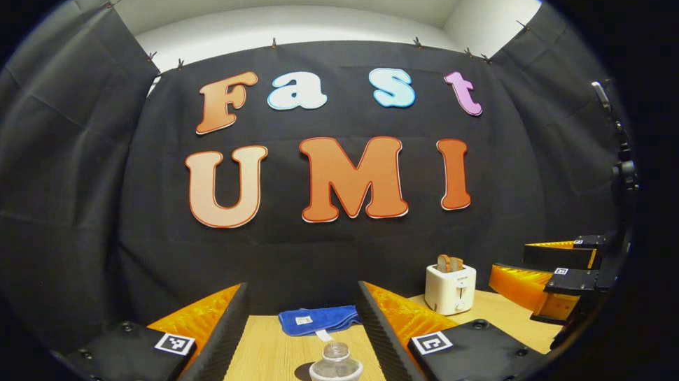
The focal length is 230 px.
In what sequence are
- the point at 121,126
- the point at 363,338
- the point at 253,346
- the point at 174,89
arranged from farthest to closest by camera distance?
the point at 174,89, the point at 121,126, the point at 363,338, the point at 253,346

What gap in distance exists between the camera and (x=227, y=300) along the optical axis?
10.8cm

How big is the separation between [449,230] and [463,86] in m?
0.78

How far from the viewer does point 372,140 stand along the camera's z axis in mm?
758

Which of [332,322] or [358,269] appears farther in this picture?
[358,269]

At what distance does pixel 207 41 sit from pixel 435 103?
135.6 centimetres

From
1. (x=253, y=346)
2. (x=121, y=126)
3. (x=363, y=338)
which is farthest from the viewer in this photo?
(x=121, y=126)

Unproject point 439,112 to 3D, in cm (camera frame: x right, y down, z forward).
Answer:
(44.0, -36.7, 84.0)

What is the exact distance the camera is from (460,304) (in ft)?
1.74

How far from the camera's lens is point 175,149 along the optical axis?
67.4 centimetres

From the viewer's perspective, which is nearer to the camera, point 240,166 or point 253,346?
point 253,346

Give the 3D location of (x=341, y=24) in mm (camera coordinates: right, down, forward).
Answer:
(84, -1236, 1094)

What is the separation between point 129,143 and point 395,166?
3.489 feet

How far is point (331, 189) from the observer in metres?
0.70

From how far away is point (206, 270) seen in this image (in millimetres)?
591

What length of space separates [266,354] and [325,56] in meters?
1.29

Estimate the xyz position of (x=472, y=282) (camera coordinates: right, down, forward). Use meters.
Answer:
(0.424, 0.313, 0.544)

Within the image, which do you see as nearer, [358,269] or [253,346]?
[253,346]

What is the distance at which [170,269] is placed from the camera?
0.56m

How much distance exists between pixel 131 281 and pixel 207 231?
1.459 ft

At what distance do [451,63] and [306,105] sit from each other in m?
0.88

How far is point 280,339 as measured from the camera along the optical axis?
470mm

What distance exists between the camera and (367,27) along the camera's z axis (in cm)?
111.0
